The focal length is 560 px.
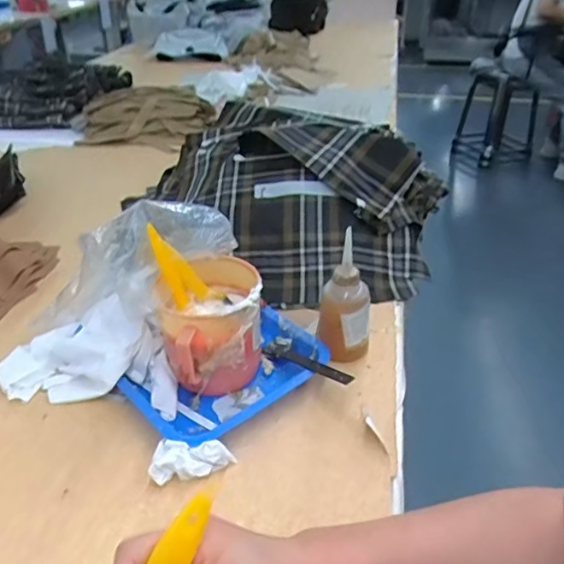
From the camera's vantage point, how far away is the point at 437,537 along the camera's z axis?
0.34m

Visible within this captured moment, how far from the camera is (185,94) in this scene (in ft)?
4.59

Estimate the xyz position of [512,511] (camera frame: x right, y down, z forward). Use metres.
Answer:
(0.143, 0.142, 0.345)

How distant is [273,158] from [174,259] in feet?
1.06

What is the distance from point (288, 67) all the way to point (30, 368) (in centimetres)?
147.7

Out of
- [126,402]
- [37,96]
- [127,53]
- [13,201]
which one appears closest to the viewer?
[126,402]

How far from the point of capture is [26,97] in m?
1.50

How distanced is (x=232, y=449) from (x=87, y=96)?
126.7 cm

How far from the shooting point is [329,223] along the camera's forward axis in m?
0.84

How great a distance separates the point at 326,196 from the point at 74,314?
403 millimetres

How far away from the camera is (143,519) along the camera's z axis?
1.691 feet

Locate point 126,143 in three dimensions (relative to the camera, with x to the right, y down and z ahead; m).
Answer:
(-0.370, -0.327, 1.316)

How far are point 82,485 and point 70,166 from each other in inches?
36.99

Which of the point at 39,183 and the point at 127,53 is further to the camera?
the point at 127,53

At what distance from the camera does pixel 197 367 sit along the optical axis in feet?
2.01

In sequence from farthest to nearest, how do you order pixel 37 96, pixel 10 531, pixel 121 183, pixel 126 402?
pixel 37 96
pixel 121 183
pixel 126 402
pixel 10 531

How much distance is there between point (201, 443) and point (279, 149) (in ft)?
1.62

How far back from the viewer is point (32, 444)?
0.60m

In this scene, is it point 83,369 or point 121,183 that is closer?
point 83,369

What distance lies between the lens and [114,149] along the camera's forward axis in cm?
130.6

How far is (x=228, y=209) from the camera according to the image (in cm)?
86.0

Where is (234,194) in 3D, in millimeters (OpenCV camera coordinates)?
(-75, -139, 883)

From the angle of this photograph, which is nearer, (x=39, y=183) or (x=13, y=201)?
(x=13, y=201)
